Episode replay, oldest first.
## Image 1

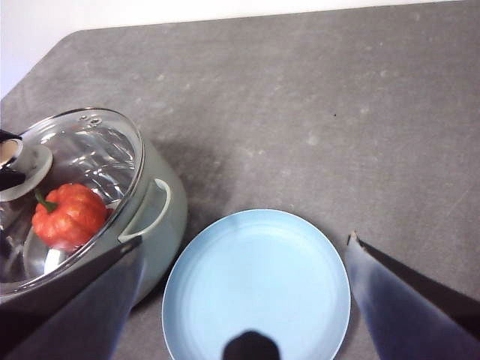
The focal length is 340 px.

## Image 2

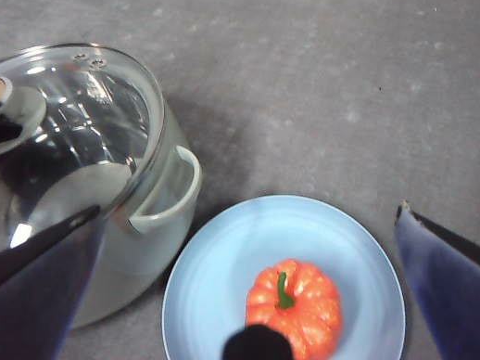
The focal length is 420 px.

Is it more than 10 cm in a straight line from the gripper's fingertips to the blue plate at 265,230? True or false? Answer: True
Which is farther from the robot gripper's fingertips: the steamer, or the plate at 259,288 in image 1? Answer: The plate
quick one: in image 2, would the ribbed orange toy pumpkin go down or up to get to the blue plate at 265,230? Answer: Up
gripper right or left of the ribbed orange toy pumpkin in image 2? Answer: Left
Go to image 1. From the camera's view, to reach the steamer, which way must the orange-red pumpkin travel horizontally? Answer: Right
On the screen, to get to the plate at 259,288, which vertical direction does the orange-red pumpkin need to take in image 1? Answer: Down
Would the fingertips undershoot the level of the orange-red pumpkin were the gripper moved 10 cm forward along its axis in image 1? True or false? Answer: True
